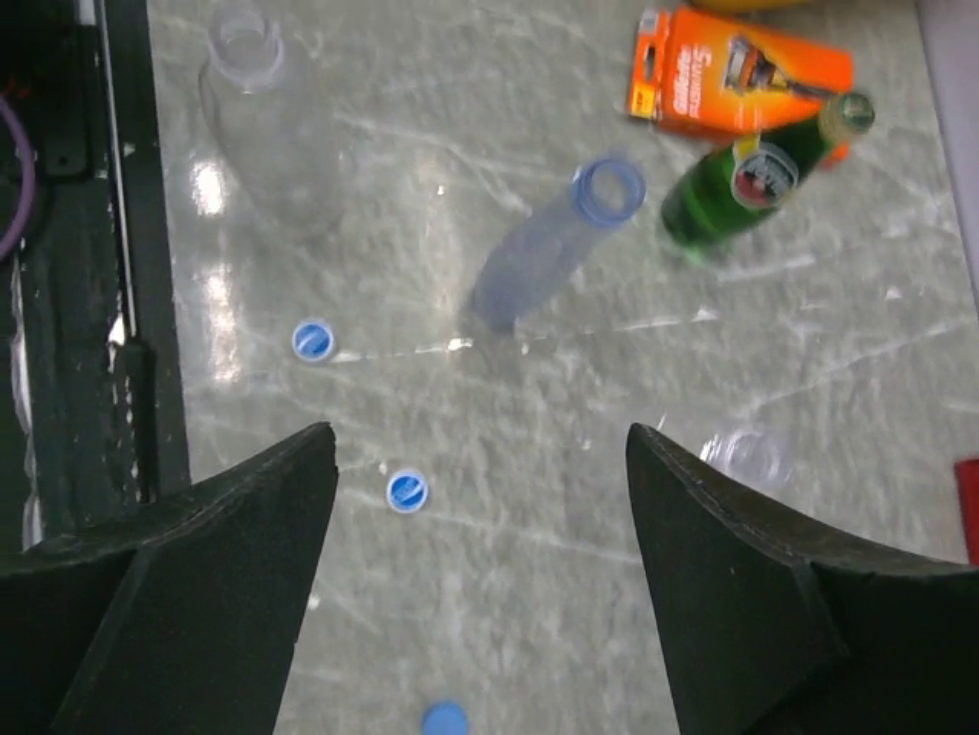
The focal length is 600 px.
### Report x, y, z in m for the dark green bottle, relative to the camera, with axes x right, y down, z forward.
(0.165, -0.124, 0.413)

